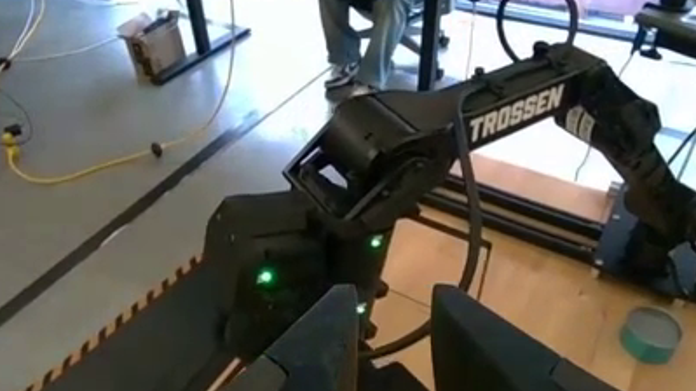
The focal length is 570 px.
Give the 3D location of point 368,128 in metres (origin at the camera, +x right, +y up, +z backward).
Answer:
(0.014, 0.044, -0.373)

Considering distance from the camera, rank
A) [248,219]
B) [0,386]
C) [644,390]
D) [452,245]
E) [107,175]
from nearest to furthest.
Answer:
[248,219]
[644,390]
[452,245]
[0,386]
[107,175]

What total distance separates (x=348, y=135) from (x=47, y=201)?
2295 mm

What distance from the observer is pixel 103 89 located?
119.06 inches

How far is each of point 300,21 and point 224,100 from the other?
3.407 ft

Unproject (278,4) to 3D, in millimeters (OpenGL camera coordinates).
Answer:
(-481, 1312, -3905)

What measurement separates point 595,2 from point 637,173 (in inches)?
115.33

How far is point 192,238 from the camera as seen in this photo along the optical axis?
83.48 inches

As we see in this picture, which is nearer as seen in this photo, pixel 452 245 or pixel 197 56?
pixel 452 245

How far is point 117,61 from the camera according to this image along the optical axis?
3275 mm

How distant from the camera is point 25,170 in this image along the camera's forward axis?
2.47 m

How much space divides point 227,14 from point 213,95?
98.2 centimetres

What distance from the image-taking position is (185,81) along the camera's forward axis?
3089 mm

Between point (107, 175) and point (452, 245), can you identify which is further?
point (107, 175)

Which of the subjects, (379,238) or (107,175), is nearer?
(379,238)

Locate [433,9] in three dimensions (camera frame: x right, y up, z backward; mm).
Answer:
(349, 759, -2331)

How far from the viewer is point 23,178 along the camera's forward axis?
2.42m

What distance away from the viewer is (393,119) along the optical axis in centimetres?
37.7

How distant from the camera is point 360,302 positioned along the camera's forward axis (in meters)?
0.41

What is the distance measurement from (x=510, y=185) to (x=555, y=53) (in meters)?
0.48

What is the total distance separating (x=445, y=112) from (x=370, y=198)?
0.274 feet

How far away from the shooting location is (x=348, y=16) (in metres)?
2.89

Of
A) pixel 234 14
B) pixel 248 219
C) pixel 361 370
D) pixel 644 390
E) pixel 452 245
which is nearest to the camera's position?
pixel 248 219
